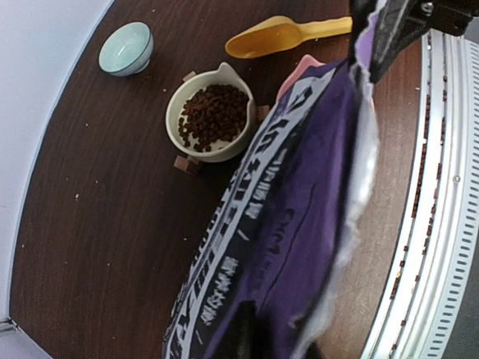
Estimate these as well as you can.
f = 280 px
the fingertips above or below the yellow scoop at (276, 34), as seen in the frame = below
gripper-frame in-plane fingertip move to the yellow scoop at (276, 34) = 13 mm to the right, then 117 mm up
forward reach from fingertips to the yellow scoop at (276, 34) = 379 mm
